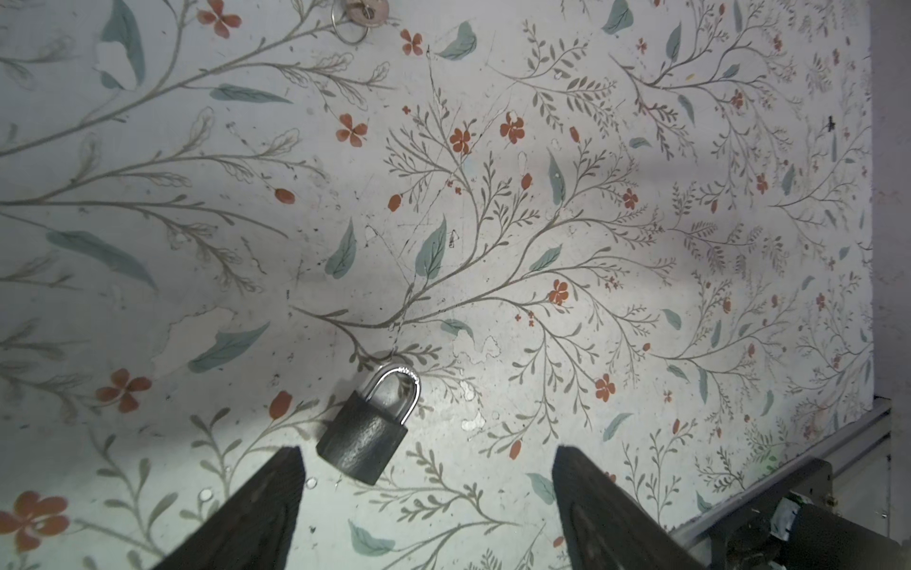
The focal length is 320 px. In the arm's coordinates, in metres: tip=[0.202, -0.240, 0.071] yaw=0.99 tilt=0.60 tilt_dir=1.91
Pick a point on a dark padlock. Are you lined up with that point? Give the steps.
Dark padlock: pixel (364, 440)
Spot straight below the gripper: (373, 395)
Error right in the picture ~ -0.006 m
Error up in the picture ~ -0.014 m
Picture right, in the arm's axes = (cos(yaw), sin(yaw)) = (cos(0.99), sin(0.99)) = (0.549, 0.836)
Picture up, in the arm's axes = (-sin(yaw), cos(yaw)) = (-0.836, 0.549)
Move = error right * picture right + error up * picture up = -0.006 * (0.549, 0.836) + (-0.014) * (-0.836, 0.549) = (0.008, -0.013) m
Target = tip + move = (0.202, -0.240) + (0.008, -0.013) = (0.210, -0.253) m
Length of the move = sqrt(0.008**2 + (-0.013)**2) = 0.015 m
Lined up (within 0.02 m)? 0.015 < 0.02, so yes
